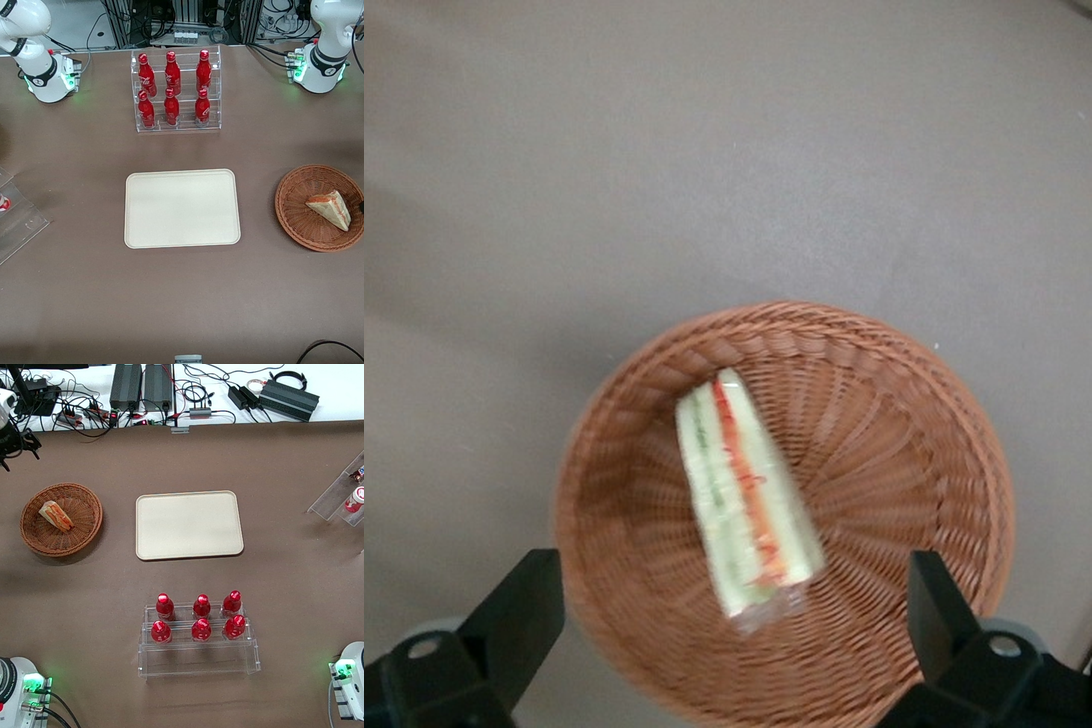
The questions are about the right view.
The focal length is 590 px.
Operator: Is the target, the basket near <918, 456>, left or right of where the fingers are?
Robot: Right.
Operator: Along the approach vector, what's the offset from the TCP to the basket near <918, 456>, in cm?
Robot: 24.1 cm forward.
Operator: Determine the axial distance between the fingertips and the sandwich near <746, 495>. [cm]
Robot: Roughly 15.8 cm.
